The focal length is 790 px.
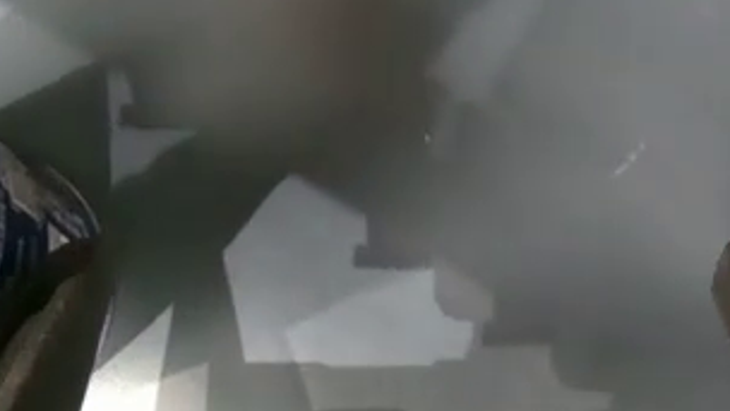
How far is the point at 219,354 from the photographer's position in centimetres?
17.5

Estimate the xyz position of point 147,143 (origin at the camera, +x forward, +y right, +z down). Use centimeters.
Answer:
(19.1, -5.2, -1.5)

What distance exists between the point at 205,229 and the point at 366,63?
0.194ft

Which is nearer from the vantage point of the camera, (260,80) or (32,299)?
(32,299)

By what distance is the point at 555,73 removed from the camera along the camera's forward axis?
0.208m

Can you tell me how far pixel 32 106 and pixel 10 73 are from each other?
0.034 ft

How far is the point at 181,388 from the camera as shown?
171mm

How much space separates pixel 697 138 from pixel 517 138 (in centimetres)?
4.8

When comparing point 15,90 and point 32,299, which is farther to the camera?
point 15,90

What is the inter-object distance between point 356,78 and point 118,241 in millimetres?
71

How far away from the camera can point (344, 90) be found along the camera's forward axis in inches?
7.92

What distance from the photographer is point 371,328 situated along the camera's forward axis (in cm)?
18.0

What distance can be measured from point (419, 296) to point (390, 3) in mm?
78

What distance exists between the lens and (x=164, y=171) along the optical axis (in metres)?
0.189

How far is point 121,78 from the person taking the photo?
19.6 centimetres

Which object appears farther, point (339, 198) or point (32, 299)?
point (339, 198)

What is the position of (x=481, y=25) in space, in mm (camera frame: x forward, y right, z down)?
(210, 30, -46)

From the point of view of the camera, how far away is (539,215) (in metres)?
0.194

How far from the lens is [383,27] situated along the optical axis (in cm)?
20.8

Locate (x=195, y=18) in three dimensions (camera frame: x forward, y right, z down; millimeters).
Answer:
(204, -43, -47)

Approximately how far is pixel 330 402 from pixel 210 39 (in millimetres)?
95
